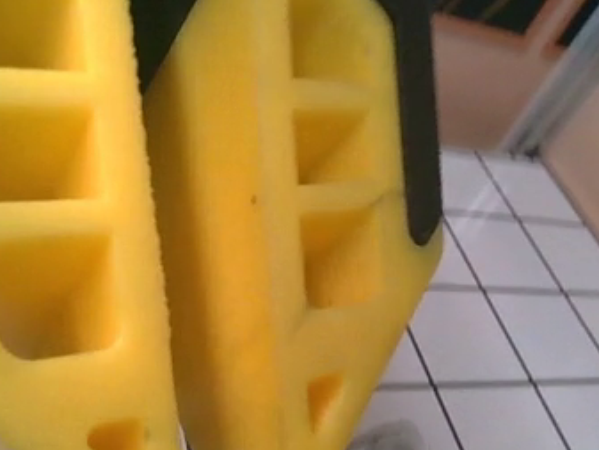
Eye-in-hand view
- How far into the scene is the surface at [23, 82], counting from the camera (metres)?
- 0.057 m
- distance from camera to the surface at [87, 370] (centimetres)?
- 5.7 cm
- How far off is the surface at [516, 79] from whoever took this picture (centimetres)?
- 85.6 cm
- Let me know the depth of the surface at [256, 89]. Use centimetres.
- 7.0 cm
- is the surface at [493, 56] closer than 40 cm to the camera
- no
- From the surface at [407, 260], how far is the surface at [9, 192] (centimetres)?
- 4.3 cm
